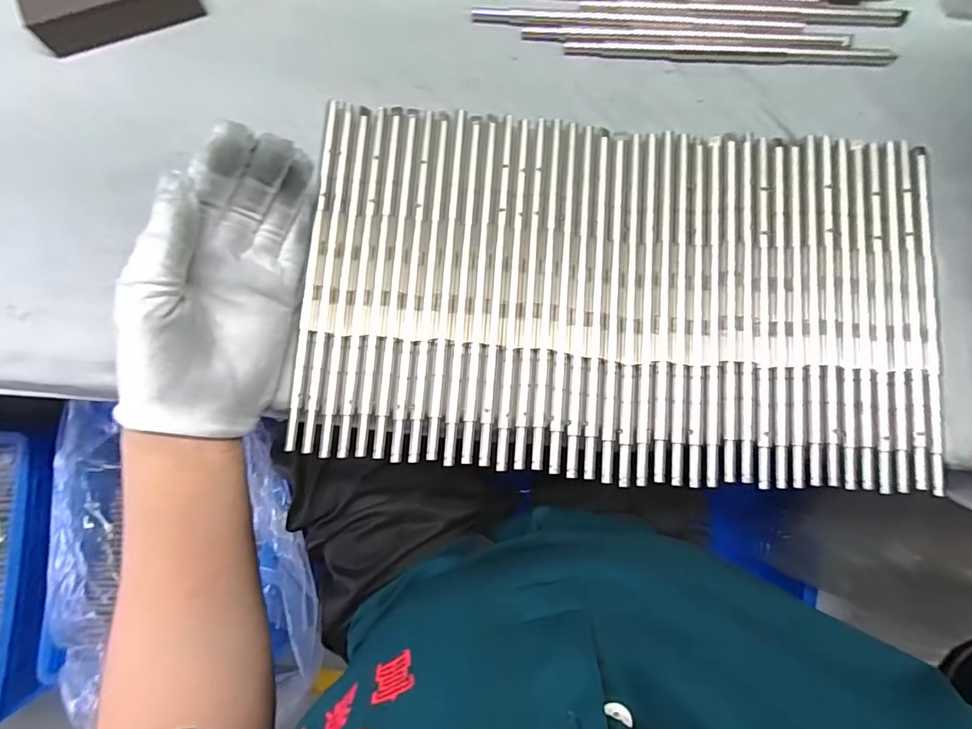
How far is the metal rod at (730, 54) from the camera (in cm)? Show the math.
Endpoints: (563, 49), (896, 58)
Actual size ≈ 21.6 cm
Apparent size = √((896 - 563)² + (58 - 49)²) = 333 px
Focal length ≈ 480 px
Depth = focal length · actual size / apparent size = 480 · 21.6 / 333 = 31.1 cm
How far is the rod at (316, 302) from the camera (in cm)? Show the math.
Endpoints: (338, 101), (312, 453)
Actual size ≈ 20.8 cm
Apparent size = √((338 - 312)² + (453 - 101)²) = 353 px
Depth = focal length · actual size / apparent size = 480 · 20.8 / 353 = 28.3 cm
